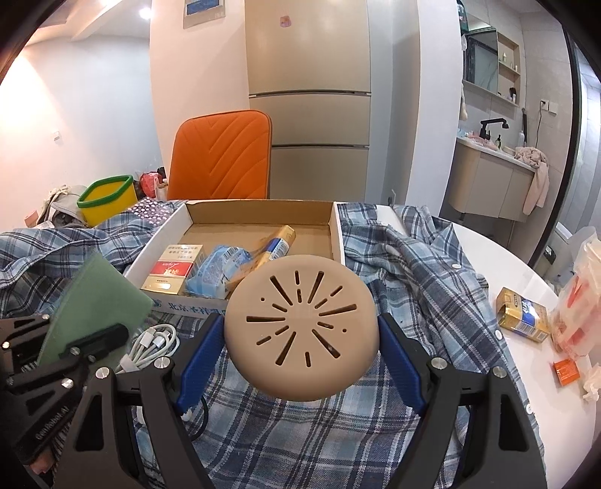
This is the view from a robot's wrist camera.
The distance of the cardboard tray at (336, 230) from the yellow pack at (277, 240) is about 2.9 inches.
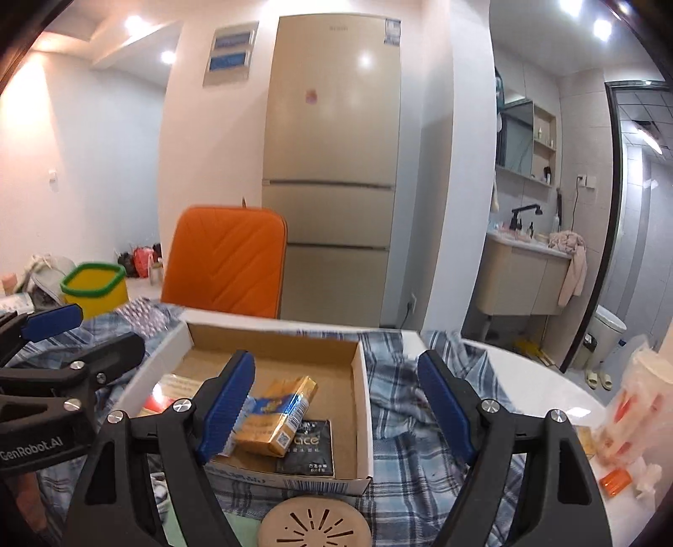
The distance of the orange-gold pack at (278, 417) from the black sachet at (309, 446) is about 1.5 inches.
